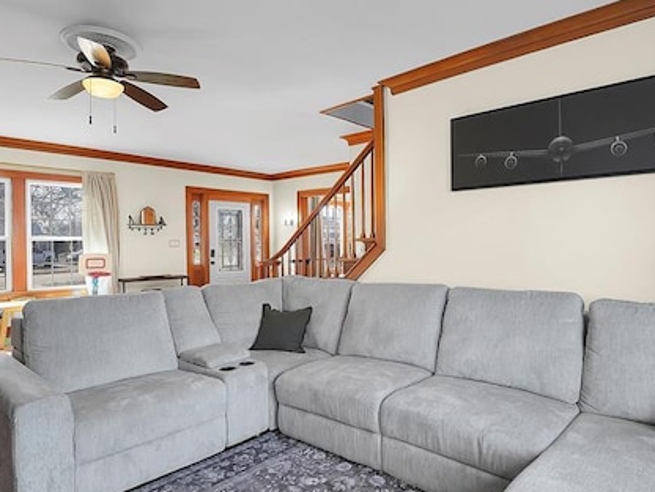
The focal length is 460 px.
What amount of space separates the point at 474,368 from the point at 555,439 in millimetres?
717

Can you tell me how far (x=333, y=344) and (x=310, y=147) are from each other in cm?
381

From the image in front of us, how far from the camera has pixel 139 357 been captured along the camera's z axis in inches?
111

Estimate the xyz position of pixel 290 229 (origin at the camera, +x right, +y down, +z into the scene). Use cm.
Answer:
(-69, -31, 895)

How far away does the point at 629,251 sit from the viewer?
8.24 ft

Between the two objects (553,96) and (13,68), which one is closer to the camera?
(553,96)

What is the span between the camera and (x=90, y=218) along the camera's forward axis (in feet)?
22.2

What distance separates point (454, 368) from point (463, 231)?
3.57 ft

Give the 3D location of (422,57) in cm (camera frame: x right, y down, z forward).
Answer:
(69, -134, 327)

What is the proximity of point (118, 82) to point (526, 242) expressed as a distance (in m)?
2.90

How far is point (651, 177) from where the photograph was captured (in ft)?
7.95

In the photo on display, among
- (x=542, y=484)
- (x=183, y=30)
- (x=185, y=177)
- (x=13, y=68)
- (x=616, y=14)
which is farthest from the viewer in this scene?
(x=185, y=177)

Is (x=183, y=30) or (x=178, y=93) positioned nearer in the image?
(x=183, y=30)

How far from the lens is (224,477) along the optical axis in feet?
7.96

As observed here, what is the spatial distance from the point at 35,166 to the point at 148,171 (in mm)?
1524

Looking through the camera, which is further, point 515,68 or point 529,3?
point 515,68

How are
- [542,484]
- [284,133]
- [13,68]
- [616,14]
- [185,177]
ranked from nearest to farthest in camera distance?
[542,484] < [616,14] < [13,68] < [284,133] < [185,177]

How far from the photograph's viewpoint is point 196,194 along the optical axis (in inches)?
320

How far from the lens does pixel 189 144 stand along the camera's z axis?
633 centimetres

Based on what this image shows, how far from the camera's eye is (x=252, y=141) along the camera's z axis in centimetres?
610

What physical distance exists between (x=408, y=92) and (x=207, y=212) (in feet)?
17.8

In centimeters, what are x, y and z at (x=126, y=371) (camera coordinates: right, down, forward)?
(-117, 74, 275)

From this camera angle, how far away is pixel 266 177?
9.00 m
